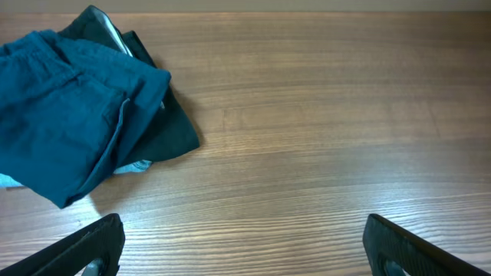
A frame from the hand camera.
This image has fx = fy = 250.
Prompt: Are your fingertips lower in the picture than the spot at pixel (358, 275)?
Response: No.

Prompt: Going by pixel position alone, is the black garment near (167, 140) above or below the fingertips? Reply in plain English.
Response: The black garment near (167, 140) appears above the fingertips in the 2D image.

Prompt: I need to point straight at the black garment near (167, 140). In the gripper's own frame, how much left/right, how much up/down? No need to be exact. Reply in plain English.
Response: Move the gripper 14 centimeters to the left and 12 centimeters down.

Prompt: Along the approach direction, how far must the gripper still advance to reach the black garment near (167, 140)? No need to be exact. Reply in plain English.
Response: The black garment near (167, 140): 32 centimeters.

